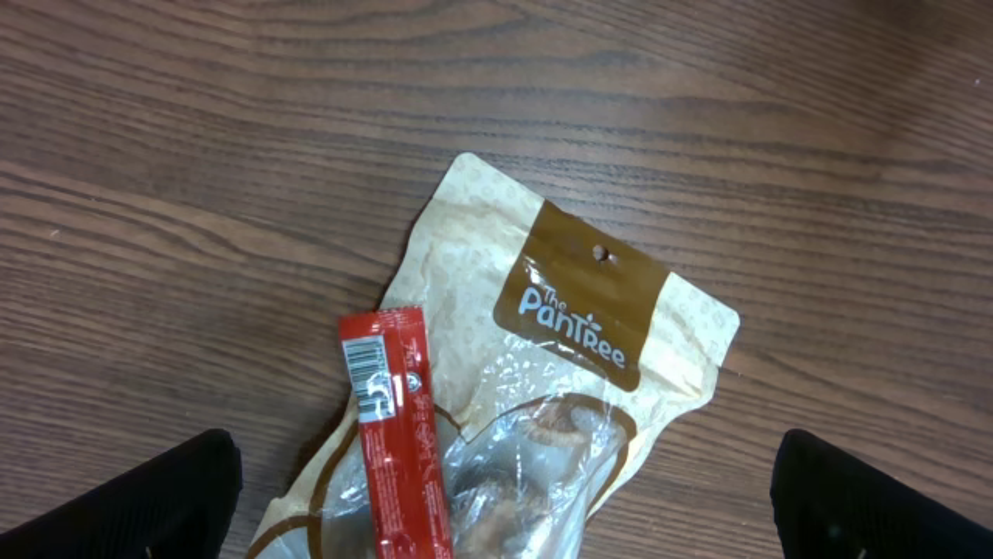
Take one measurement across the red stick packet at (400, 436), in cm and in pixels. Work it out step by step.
True span: about 2.8 cm
Edges: (362, 441), (435, 432)
Span in pixels = sqrt((435 - 362)^2 + (441 - 432)^2) = 74 px
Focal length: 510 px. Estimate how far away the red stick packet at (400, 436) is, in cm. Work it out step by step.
Depth = focal length * true span / span in pixels = 510 * 2.8 / 74 = 19.3 cm
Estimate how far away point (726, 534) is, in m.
0.248
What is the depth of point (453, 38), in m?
0.222
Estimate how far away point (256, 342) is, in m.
0.214
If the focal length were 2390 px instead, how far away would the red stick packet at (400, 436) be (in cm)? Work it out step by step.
Depth = focal length * true span / span in pixels = 2390 * 2.8 / 74 = 90.4 cm
